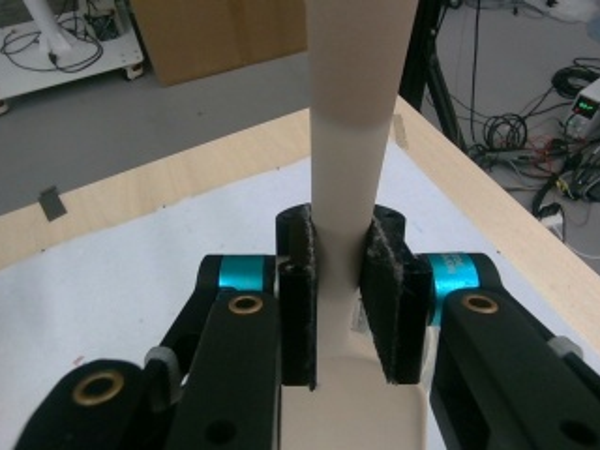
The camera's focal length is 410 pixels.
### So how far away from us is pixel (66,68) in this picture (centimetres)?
170.4cm.

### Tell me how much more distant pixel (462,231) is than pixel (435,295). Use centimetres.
30.4cm.

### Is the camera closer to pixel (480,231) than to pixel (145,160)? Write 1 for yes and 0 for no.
1

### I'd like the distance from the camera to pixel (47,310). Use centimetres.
35.4cm.

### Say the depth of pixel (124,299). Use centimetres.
35.7cm.

